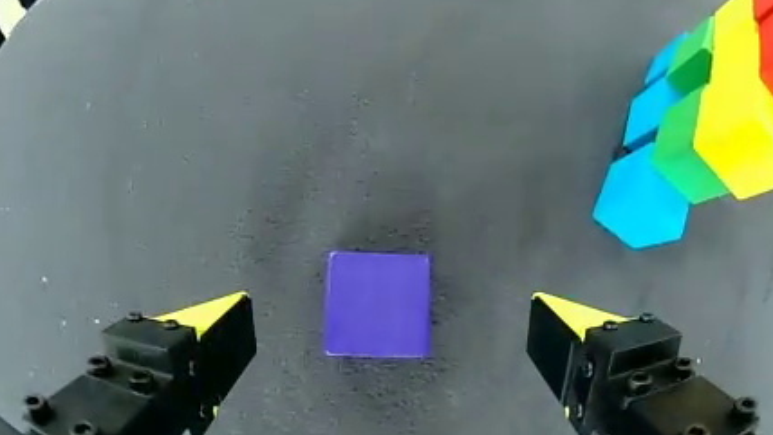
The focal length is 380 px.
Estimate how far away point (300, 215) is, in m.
0.131
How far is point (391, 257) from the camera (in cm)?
10.1
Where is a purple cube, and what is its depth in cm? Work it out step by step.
Location: (378, 304)
Edge pixels: (325, 305), (430, 305)
Apparent size = 430 - 325 = 105 px
True size ~ 2.8 cm
Depth = focal length * true size / apparent size = 380 * 2.8 / 105 = 10.1 cm
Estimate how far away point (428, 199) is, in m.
0.138
